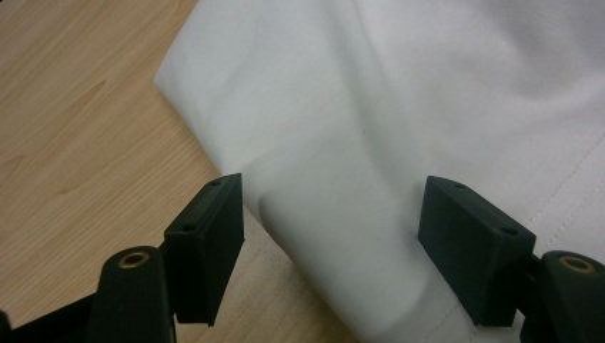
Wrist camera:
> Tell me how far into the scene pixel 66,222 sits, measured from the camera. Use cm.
16.9 centimeters from the camera.
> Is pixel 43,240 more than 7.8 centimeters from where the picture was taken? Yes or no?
yes
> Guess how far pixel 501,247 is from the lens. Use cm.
About 6.3 centimeters from the camera.
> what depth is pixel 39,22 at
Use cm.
25.4 centimeters from the camera.
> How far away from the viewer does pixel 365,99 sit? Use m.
Looks like 0.109 meters.
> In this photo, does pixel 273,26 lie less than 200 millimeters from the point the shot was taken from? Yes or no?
yes
